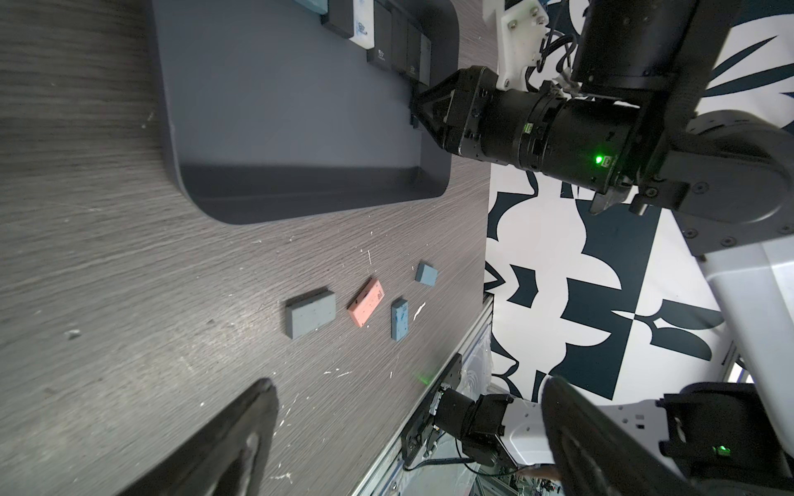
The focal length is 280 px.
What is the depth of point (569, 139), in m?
0.184
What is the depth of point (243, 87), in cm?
17.2
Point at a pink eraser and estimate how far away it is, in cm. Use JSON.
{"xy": [362, 307], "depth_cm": 29.3}
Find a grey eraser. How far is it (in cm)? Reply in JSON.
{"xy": [312, 312], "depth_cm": 23.8}
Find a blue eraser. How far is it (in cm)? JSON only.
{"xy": [401, 305], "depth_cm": 35.9}
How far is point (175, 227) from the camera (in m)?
0.157
